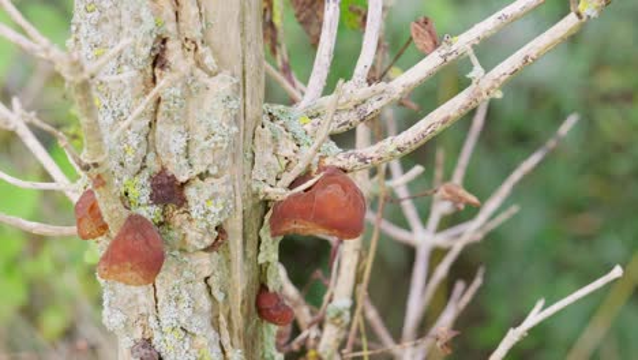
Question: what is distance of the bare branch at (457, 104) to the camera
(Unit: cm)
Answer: 58.0

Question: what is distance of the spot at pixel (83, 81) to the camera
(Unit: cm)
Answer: 46.4

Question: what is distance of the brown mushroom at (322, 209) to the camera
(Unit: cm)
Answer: 57.1

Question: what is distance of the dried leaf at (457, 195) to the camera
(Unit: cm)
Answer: 70.0

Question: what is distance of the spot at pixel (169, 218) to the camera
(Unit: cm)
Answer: 58.6

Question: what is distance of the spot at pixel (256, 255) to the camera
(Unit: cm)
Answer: 62.2

